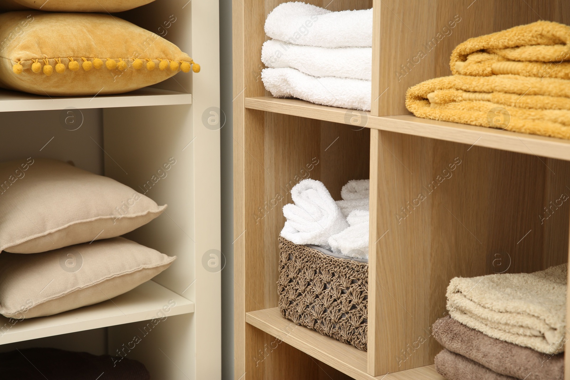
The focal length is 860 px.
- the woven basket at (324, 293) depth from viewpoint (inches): 69.3
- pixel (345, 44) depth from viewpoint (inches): 66.3
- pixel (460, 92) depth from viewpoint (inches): 58.3
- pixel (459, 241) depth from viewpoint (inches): 64.5
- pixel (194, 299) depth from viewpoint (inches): 75.9
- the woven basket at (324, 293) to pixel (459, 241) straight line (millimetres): 302
